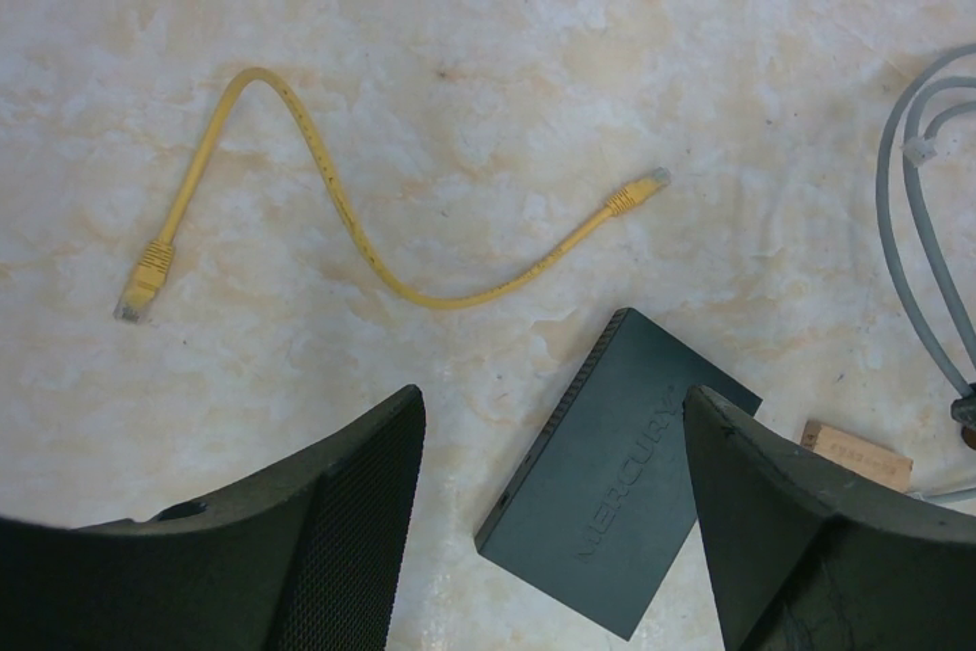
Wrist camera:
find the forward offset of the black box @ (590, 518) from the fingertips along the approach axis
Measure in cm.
4.5 centimeters in the pointing direction.
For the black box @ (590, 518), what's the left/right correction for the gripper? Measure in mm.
20 millimeters to the right or so.
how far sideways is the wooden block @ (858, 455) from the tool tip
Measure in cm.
Close to 19.5 centimeters to the right.
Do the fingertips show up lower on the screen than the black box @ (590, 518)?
No.
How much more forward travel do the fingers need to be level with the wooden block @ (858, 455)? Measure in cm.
9.7 centimeters in the pointing direction.
